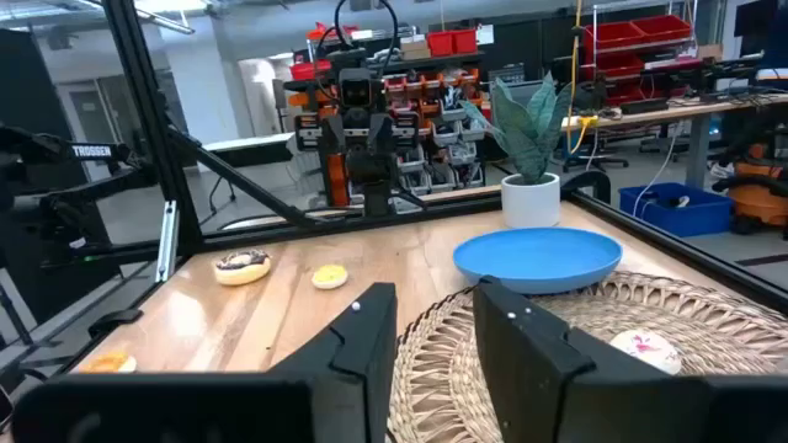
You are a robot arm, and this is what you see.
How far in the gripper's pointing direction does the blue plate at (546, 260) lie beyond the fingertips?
About 367 mm.
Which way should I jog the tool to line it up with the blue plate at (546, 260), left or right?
Right.
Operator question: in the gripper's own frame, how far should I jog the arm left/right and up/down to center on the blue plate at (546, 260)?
Right: 181 mm / down: 167 mm.
